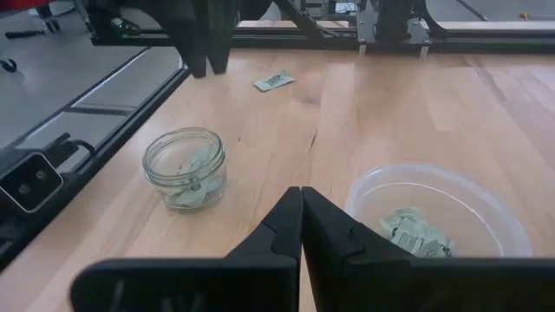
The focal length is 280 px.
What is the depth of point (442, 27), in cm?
51.7
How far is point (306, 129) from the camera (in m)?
0.346
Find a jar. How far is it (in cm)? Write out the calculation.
Location: (184, 157)
Edge pixels: (175, 131), (199, 207)
Apparent span = sqrt((199 - 175)^2 + (207 - 131)^2) = 80 px
Real span: about 7.8 cm
Distance from the camera = focal length * real span / apparent span = 280 * 7.8 / 80 = 27.3 cm
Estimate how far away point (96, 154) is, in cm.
32.2
